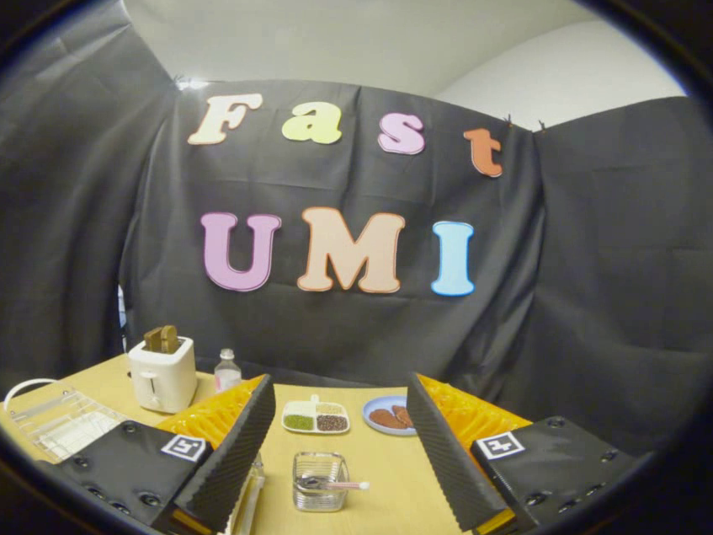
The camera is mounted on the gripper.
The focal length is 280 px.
The point at (x=356, y=409) vs the point at (x=236, y=280): is the first one nearer the camera? Write 1 for yes and 0 for no. 1
how far the point at (x=153, y=344) from the point at (x=379, y=401)
Use centimeters. about 60.0 centimeters
Which of the two, the point at (x=454, y=148) or the point at (x=153, y=344), is further from the camera? the point at (x=454, y=148)
Please determine how far apart the point at (x=454, y=148) and the point at (x=356, y=409) are. Use centimeters. about 122.2 centimeters
Please verify whether the lens is less than 40 centimeters from the point at (x=398, y=278). Write 1 for yes and 0 for no. 0
Depth of the point at (x=396, y=145) from the viewer in centimeters? about 106.2 centimeters
Estimate how far from the lens the point at (x=379, y=401) is. Use centimeters. about 65.5 centimeters
